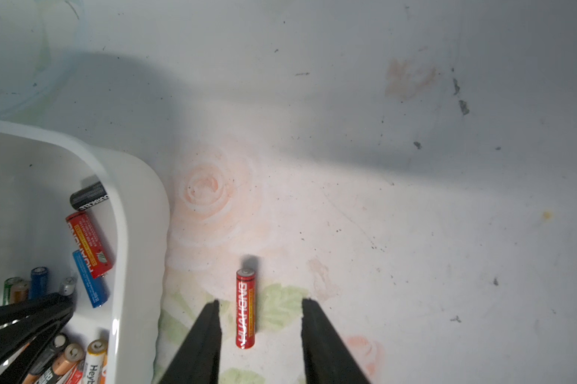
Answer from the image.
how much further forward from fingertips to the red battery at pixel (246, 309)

49 mm

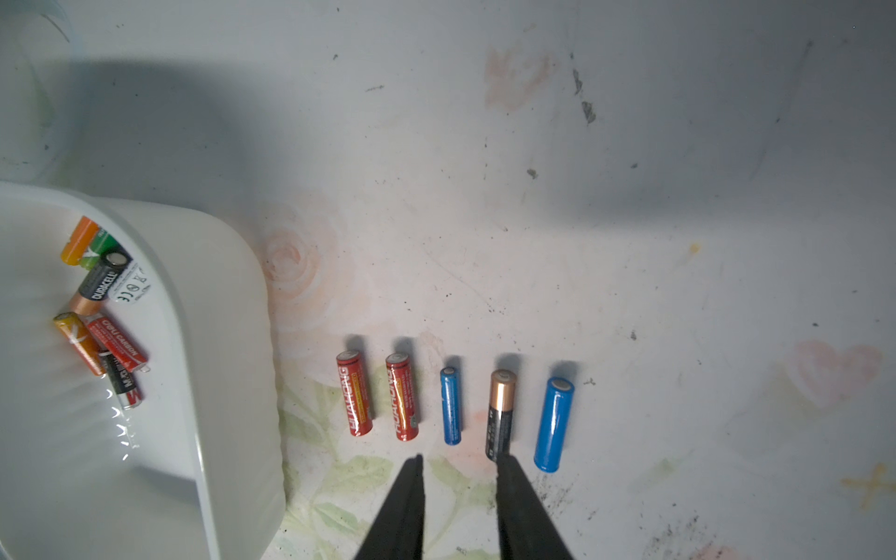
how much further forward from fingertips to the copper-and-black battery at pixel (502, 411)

61 mm

